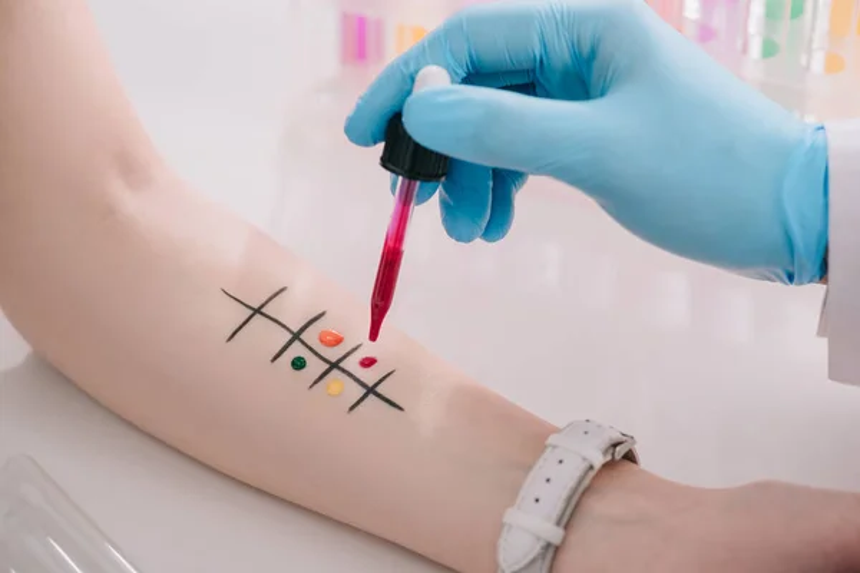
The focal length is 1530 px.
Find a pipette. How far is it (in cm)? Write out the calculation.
Position in the image: (409, 175)
Endpoints: (374, 341), (429, 66)
Apparent size = √((429 − 374)² + (341 − 66)²) = 280 px
Real size ≈ 9.3 cm
Depth = focal length × real size / apparent size = 1530 × 9.3 / 280 = 50.8 cm
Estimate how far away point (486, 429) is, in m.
0.54
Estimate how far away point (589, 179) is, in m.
0.50
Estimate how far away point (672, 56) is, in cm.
50.4
